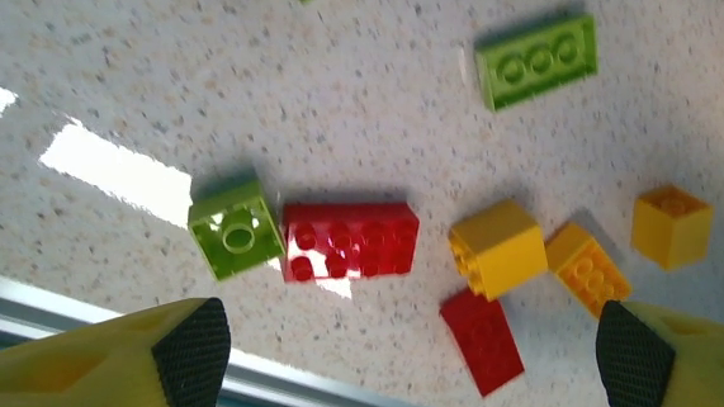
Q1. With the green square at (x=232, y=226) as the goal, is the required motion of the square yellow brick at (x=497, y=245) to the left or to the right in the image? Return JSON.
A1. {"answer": "left"}

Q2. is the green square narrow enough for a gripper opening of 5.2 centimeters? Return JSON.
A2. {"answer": true}

